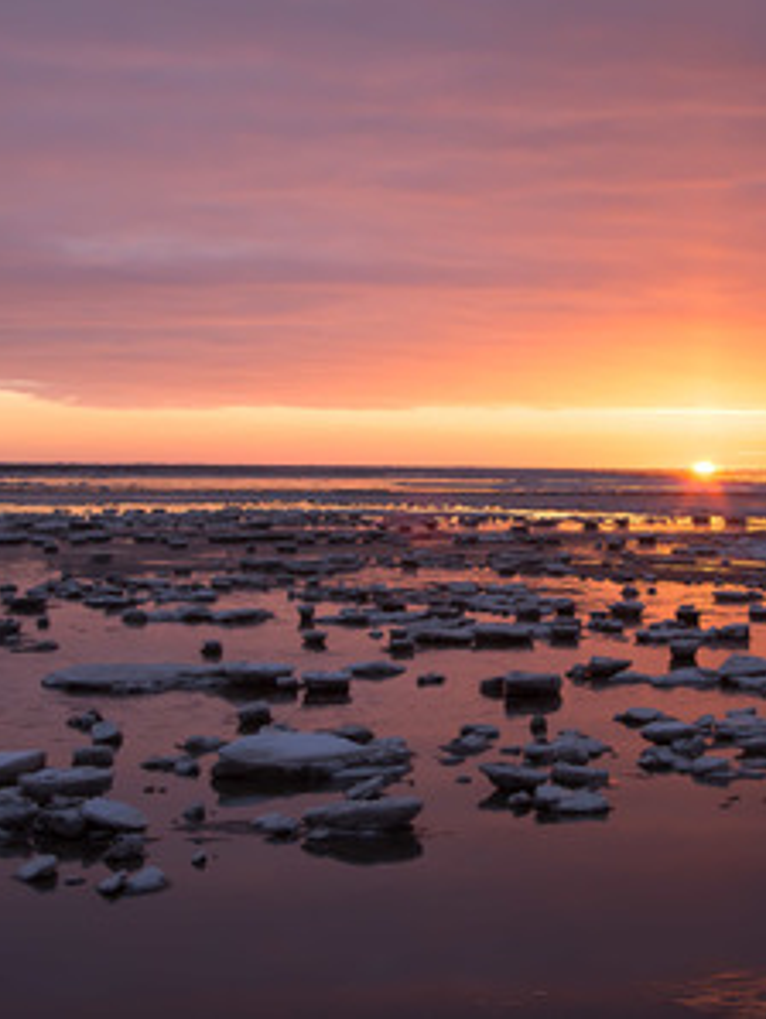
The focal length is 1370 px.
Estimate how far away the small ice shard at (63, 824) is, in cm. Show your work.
Opposite edges: (35, 823), (86, 823)
True span ≈ 30.6 cm
Span in the image = 86 − 35 = 51 px
Depth = focal length × true span / span in the image = 1370 × 30.6 / 51 = 822.0 cm
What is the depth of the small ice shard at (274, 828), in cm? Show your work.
Opposite edges: (248, 826), (301, 826)
True span ≈ 32.9 cm
Span in the image = 301 − 248 = 53 px
Depth = focal length × true span / span in the image = 1370 × 32.9 / 53 = 850.4 cm
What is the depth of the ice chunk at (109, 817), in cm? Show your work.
Opposite edges: (79, 808), (148, 824)
True span ≈ 42.9 cm
Span in the image = √((148 − 79)² + (824 − 808)²) = 71 px
Depth = focal length × true span / span in the image = 1370 × 42.9 / 71 = 827.8 cm
